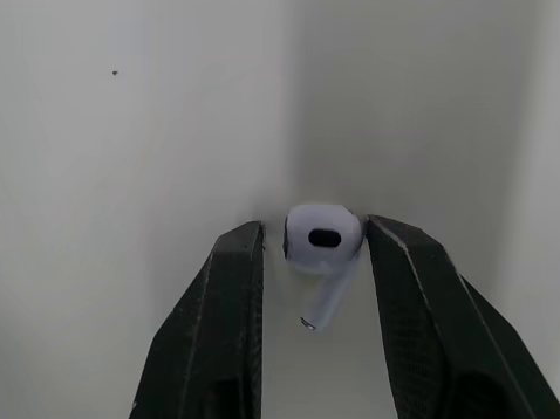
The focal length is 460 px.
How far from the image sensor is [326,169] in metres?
0.095

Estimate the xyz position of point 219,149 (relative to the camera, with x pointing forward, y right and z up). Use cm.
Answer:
(9.3, -1.2, 1.2)

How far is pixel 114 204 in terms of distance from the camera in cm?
9.8

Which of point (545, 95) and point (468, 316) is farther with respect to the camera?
point (545, 95)

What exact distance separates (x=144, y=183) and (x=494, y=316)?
0.070 m

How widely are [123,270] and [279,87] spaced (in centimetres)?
5.4

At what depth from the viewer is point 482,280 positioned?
10.3 cm

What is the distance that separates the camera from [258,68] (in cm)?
8.6

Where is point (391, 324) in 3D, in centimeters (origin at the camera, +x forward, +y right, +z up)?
(7.9, 1.9, -2.0)

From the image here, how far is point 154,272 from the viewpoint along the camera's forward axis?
0.104 m

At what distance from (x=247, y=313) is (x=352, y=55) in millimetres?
51

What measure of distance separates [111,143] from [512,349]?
79mm

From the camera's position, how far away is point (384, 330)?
0.270 feet

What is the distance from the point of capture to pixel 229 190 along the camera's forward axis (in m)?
0.096

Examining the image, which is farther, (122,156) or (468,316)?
(122,156)

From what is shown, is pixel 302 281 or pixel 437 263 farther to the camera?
pixel 302 281

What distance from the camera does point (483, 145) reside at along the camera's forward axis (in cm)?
9.1

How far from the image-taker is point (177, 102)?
0.089 meters

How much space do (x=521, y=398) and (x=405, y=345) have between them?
18 mm

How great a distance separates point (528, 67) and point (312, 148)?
44 millimetres

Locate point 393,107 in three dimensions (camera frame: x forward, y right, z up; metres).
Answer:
(0.089, 0.022, 0.020)
